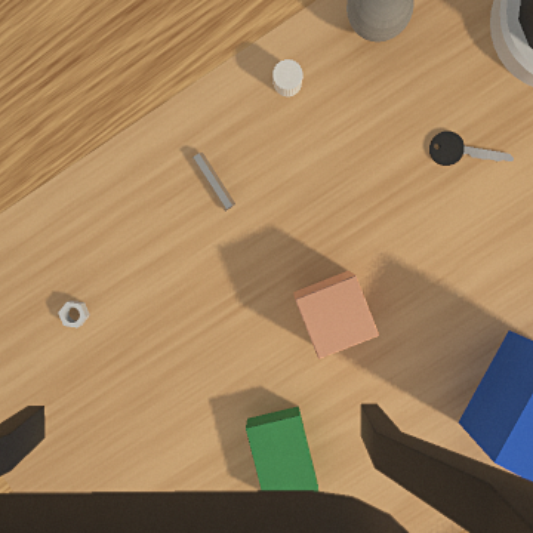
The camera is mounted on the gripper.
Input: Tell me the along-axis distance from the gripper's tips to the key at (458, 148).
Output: 22.1 cm
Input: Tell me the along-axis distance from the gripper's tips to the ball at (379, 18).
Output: 19.1 cm
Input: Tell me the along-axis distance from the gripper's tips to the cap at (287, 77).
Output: 20.8 cm
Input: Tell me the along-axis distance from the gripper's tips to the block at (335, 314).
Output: 18.5 cm
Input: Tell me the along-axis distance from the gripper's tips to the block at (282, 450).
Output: 20.5 cm
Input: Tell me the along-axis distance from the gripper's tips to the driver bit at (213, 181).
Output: 22.0 cm
